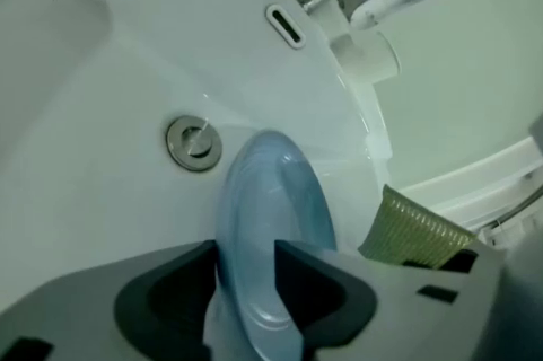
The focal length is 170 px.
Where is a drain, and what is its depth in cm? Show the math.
Position in the image: (192, 140)
Edge pixels: (172, 122), (215, 165)
Span in pixels = sqrt((215 - 172)^2 + (165 - 122)^2) = 61 px
Physical span ≈ 6.3 cm
Depth = focal length * physical span / span in pixels = 170 * 6.3 / 61 = 17.6 cm
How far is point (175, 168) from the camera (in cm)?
15.5
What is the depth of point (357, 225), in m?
0.26
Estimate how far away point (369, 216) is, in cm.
25.6
